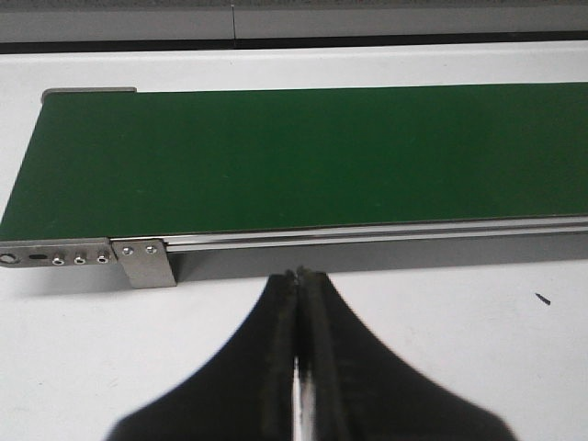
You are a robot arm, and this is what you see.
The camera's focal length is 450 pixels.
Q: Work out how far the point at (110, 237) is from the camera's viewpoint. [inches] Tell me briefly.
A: Around 12.1 inches.
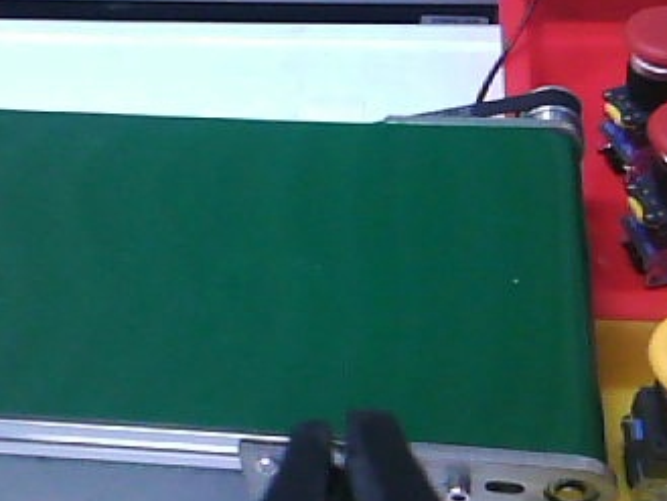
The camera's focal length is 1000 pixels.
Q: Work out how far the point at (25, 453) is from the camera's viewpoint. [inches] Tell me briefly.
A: Around 12.7 inches.
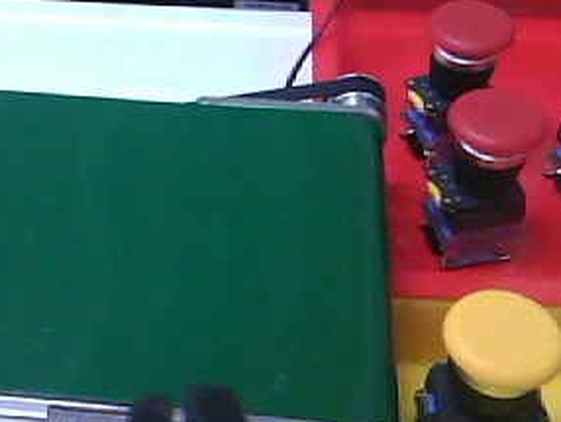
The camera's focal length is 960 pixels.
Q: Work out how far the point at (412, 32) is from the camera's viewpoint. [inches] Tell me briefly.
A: Around 21.9 inches.
